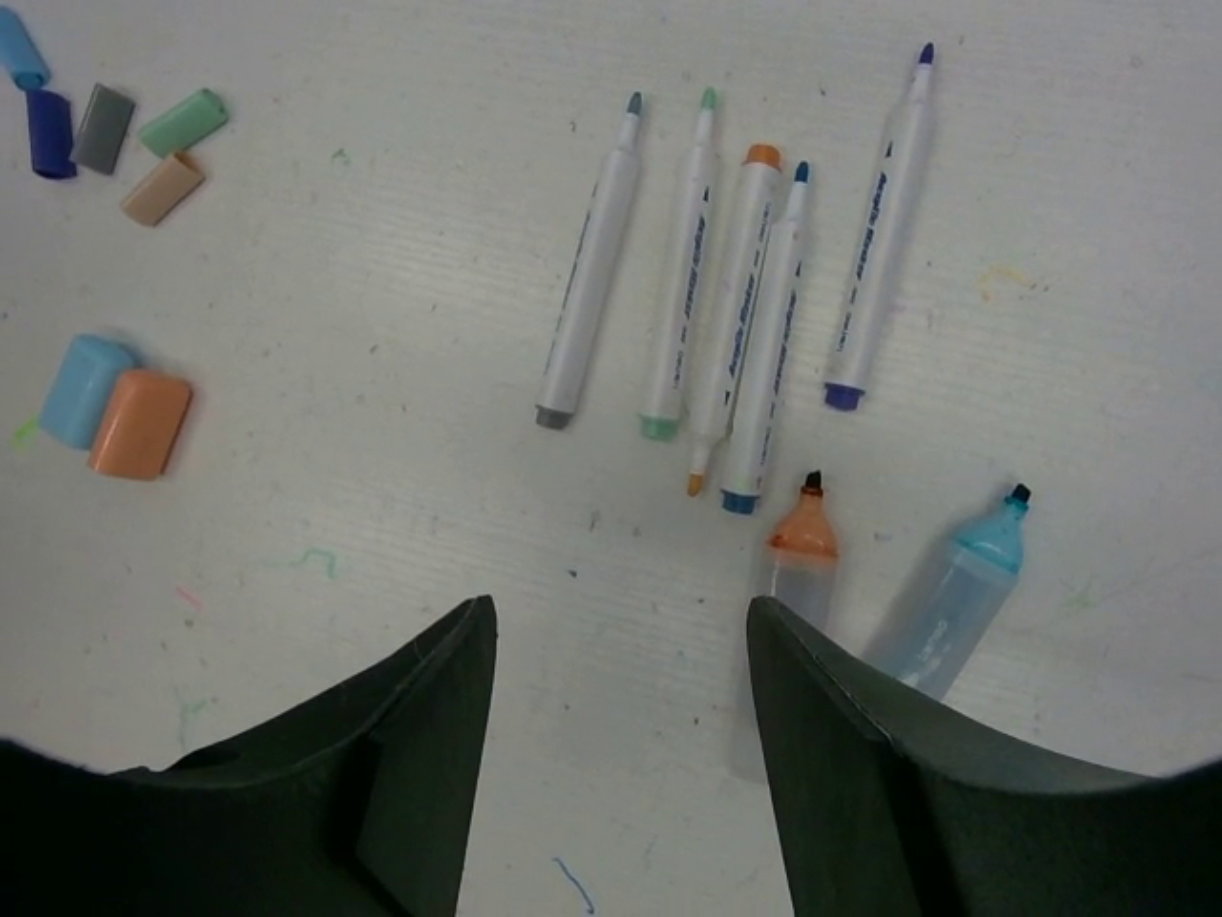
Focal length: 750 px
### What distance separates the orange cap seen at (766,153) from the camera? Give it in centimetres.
The depth is 23.1 cm.

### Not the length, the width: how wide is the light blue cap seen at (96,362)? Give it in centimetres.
That'd be about 2.2 cm.

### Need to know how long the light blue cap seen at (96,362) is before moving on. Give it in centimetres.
I'd guess 4.2 cm.

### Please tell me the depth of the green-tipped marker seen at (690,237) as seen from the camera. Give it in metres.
Depth: 0.236 m.

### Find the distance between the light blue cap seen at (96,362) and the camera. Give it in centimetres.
It's roughly 27.1 cm from the lens.

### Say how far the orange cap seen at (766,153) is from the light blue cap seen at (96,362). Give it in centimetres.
It's about 24.7 cm.

